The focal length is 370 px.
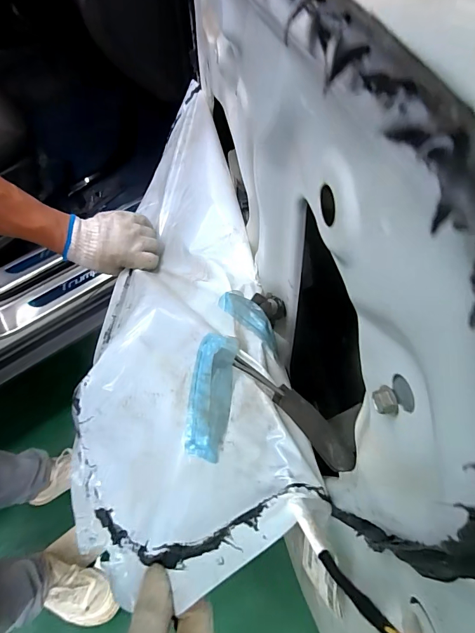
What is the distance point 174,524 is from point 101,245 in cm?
35.5

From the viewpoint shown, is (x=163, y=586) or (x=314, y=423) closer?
(x=314, y=423)

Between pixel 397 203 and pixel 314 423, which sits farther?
pixel 314 423

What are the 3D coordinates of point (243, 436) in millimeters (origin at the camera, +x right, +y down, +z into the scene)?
(4, 92, 298)

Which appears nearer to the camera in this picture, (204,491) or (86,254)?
(204,491)

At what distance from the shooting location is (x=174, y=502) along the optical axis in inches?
13.29

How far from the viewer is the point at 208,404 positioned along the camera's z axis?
321mm

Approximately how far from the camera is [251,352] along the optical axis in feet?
1.03

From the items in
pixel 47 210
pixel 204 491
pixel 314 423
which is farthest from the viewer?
pixel 47 210

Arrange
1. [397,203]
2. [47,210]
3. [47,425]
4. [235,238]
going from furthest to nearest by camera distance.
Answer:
[47,425], [47,210], [235,238], [397,203]

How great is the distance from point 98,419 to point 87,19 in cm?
75.3

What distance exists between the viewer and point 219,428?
1.040 feet

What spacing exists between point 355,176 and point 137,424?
30.2 centimetres

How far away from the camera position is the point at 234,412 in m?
0.31

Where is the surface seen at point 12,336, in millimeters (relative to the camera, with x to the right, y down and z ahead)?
(-530, 44, 869)

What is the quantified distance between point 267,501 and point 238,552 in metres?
0.05

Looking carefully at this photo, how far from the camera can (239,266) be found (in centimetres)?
41.9

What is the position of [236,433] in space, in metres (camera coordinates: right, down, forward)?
(-0.001, 0.091, 0.304)

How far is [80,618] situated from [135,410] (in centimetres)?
85.1

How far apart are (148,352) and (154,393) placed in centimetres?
4.7

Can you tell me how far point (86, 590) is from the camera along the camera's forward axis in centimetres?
91.5

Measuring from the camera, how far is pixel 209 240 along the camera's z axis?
44.0 cm

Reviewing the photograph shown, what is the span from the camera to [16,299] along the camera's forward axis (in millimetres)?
888
